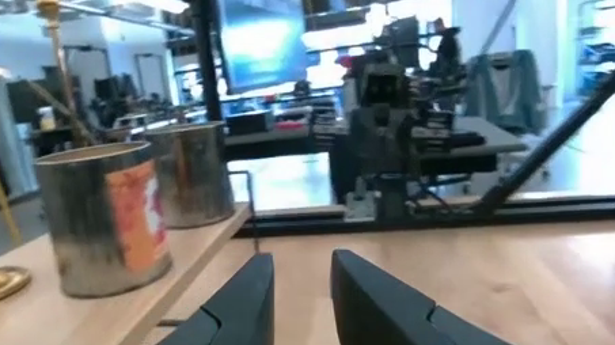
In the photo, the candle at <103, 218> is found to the left of the gripper.
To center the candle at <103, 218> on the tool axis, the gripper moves 10.4 centimeters to the left and 5.2 centimeters down.
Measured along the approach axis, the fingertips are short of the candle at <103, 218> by 14.7 centimeters.
